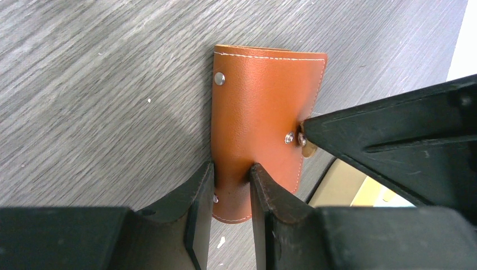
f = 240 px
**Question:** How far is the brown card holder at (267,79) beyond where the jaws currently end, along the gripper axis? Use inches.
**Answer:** 0.8 inches

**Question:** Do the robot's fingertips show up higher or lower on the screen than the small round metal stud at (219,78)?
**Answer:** lower

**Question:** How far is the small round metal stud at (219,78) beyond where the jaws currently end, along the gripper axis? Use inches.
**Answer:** 0.8 inches

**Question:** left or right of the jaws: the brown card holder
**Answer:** right

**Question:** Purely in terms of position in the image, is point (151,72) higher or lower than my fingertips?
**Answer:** higher

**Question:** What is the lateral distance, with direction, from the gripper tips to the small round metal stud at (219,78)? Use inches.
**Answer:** left: 0.2 inches

